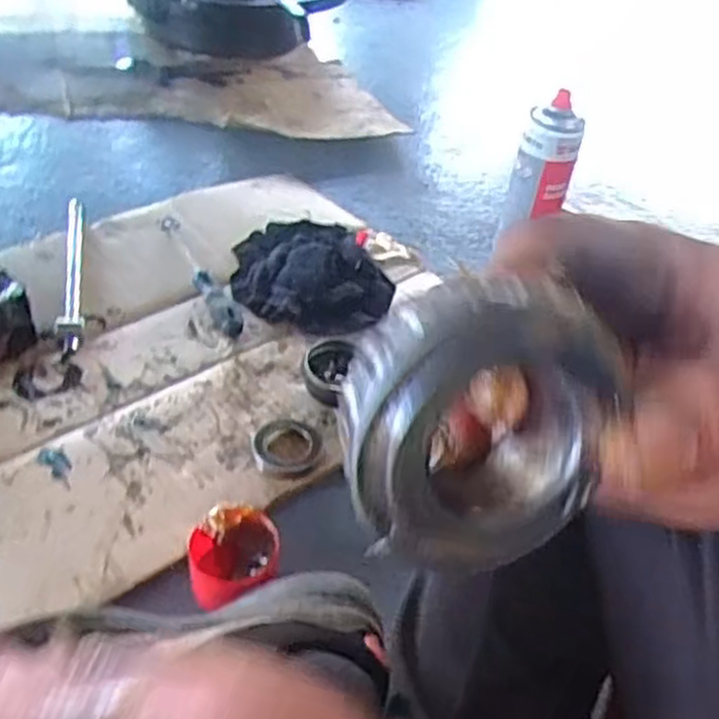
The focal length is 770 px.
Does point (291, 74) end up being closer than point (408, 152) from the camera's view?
No

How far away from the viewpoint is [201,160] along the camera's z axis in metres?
1.09

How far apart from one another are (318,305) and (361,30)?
0.90m

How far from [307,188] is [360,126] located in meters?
0.16

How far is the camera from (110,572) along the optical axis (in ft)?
1.90

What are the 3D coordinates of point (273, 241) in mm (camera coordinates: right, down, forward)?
(-100, -137, 895)

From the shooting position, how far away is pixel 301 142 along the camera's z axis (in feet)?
3.48

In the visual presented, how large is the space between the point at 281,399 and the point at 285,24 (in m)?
0.77

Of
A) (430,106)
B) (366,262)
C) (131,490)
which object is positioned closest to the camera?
(131,490)

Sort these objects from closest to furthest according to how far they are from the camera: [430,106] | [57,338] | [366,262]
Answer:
1. [57,338]
2. [366,262]
3. [430,106]

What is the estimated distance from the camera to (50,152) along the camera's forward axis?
102.6cm

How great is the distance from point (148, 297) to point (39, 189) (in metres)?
0.26

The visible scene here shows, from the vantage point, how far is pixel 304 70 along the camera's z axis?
4.305 ft

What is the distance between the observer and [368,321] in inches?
31.95

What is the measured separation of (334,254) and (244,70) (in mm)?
580

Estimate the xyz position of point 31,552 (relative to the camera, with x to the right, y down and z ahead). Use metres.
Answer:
(-0.249, 0.147, 0.585)

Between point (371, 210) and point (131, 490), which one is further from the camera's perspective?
point (371, 210)

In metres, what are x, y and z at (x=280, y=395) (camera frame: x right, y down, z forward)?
(-0.075, 0.035, 0.730)

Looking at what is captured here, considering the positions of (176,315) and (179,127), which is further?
(179,127)

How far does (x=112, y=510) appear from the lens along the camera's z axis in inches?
24.33

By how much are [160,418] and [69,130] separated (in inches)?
23.00

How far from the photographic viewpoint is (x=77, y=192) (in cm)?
97.4

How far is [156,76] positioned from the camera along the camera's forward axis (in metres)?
1.22
